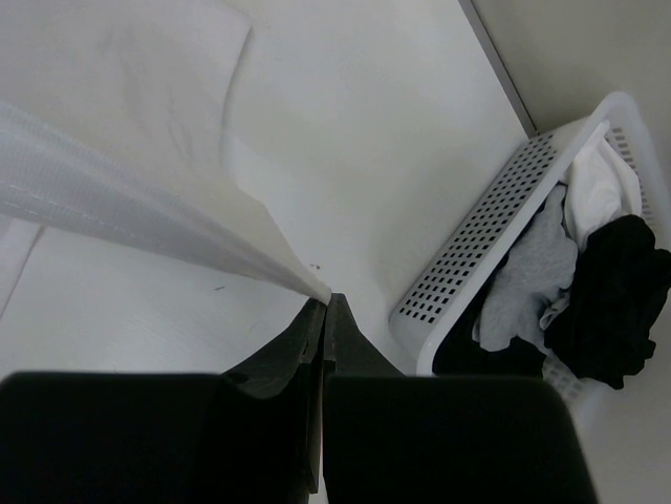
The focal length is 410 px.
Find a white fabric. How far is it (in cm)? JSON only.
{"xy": [127, 78], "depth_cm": 27.7}
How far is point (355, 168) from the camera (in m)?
0.378
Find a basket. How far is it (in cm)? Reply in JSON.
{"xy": [425, 315], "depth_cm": 37.0}
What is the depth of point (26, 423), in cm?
3.1
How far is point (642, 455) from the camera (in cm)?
40.8
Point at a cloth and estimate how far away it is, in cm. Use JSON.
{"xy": [600, 336], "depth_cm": 38.9}
